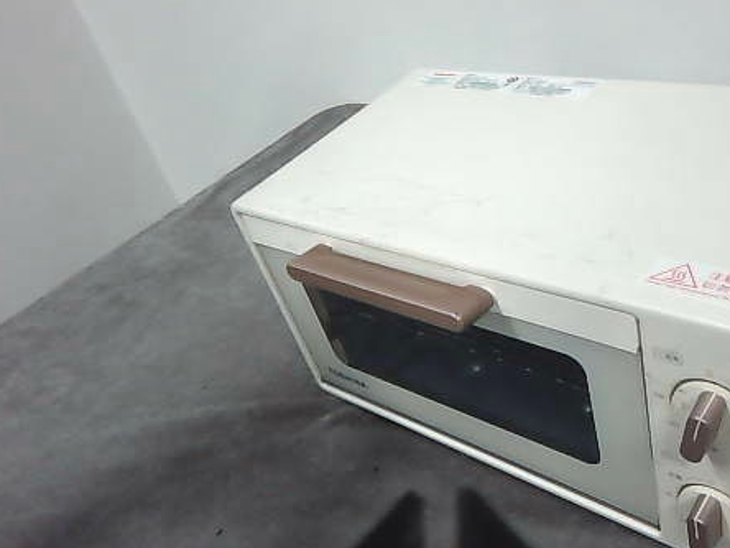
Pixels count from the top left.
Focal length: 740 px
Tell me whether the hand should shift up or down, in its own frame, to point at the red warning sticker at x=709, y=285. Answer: down
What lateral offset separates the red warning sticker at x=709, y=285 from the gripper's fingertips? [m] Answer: right by 0.117 metres
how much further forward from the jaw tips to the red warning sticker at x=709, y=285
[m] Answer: approx. 0.202 metres
